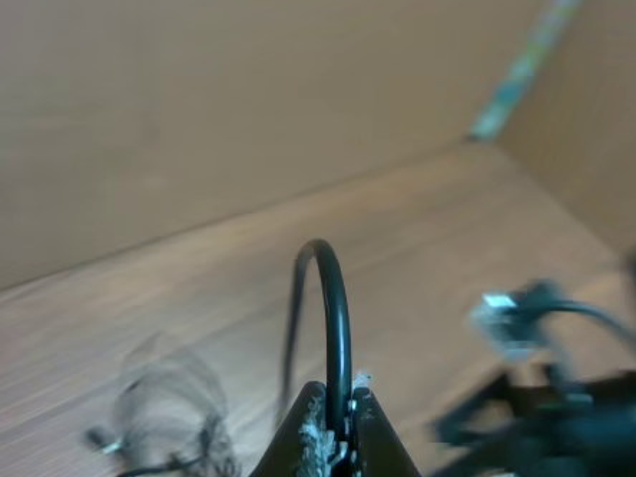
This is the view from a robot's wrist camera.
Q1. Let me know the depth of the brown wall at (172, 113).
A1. 52.3 cm

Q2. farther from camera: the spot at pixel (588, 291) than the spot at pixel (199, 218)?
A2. Yes

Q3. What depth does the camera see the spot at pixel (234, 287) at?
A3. 63.4 cm

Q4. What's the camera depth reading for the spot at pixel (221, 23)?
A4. 47.7 cm

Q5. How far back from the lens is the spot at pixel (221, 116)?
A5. 56.4 cm

